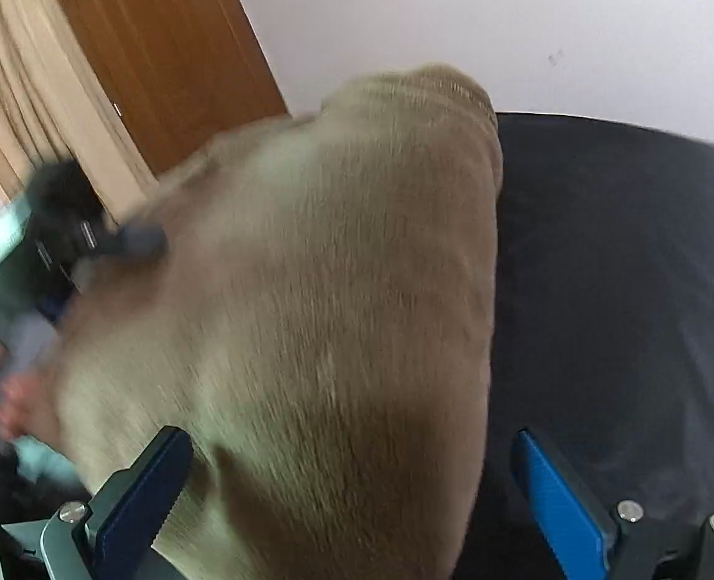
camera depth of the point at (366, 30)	126.9 centimetres.
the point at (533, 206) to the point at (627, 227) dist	6.6 centimetres.
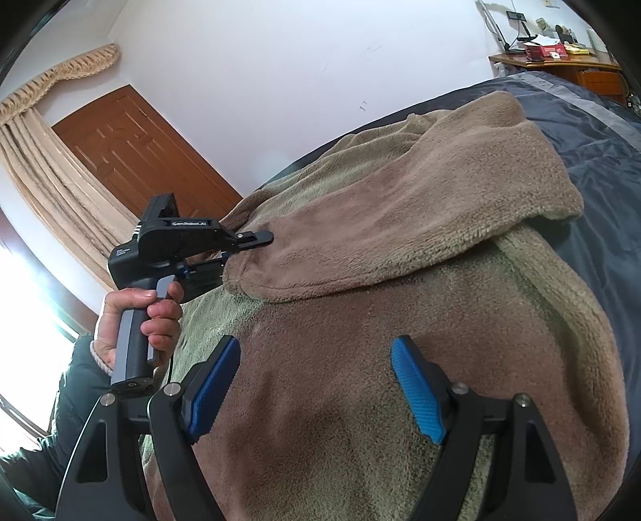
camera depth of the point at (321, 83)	118.2 centimetres.
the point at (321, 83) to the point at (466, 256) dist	158.4 centimetres.
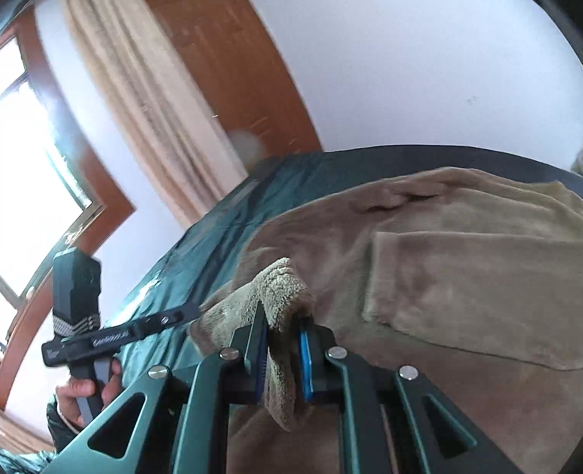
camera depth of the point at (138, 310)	40.1 centimetres.
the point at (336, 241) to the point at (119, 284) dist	128.8 centimetres.
